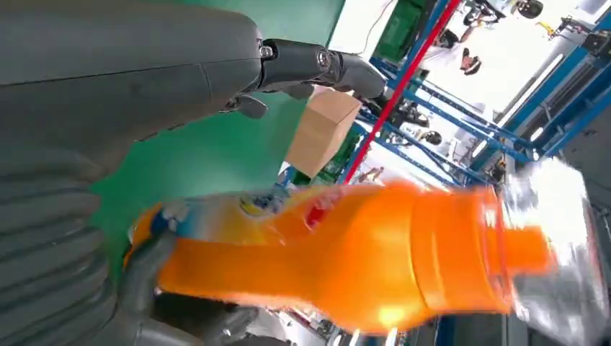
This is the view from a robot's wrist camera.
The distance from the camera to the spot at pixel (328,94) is 93cm.
